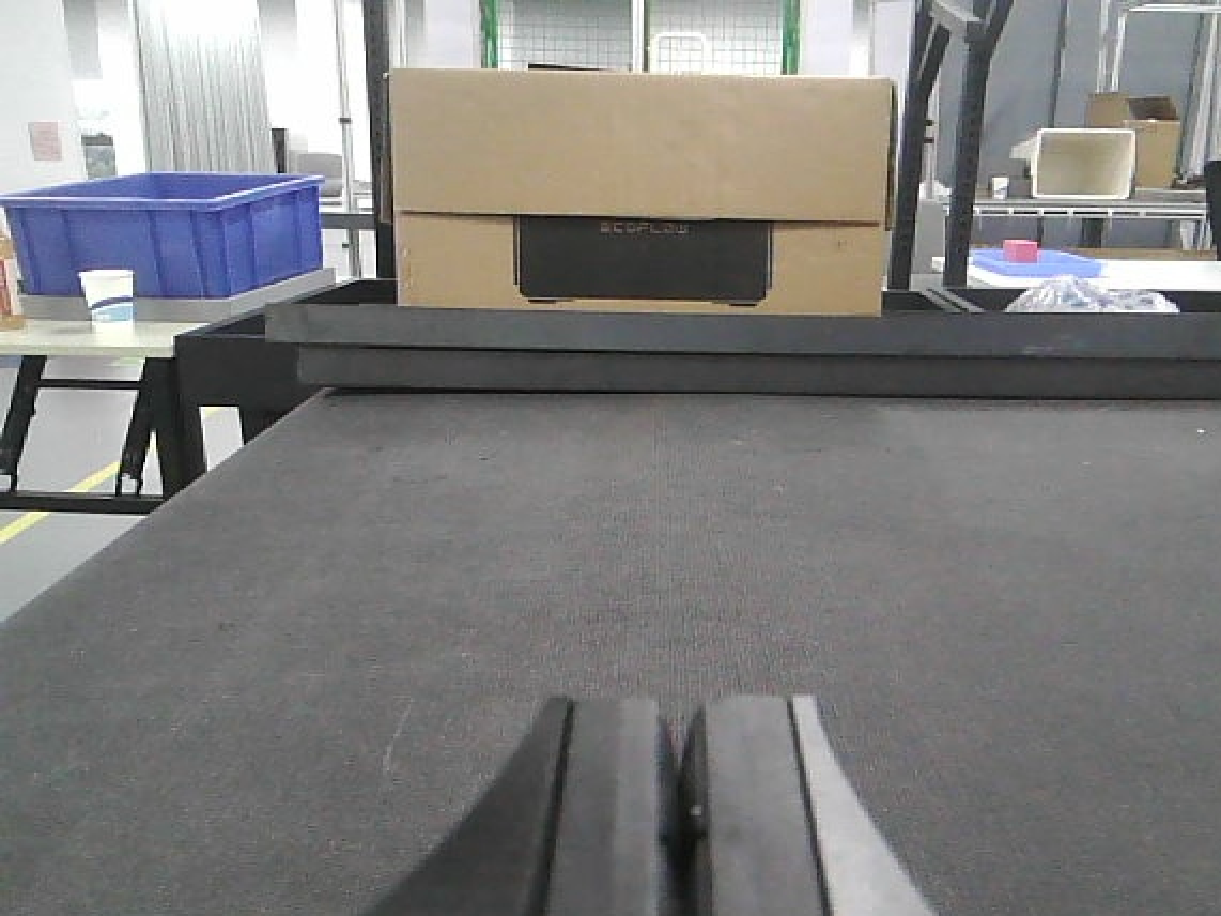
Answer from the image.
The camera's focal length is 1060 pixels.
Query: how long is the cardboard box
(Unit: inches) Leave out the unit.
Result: 17.7
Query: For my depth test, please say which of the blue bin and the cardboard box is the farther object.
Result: blue bin
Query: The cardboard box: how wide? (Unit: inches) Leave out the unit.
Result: 8.2
